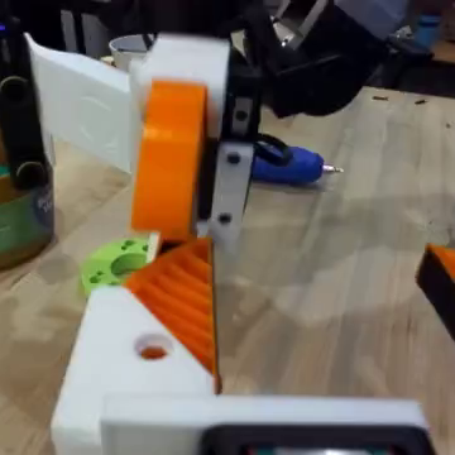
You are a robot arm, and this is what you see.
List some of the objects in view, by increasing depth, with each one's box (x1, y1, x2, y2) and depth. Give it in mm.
green plastic ring: [81, 239, 148, 298]; 411 mm
blue pen: [252, 147, 344, 186]; 550 mm
white cup: [109, 34, 148, 72]; 875 mm

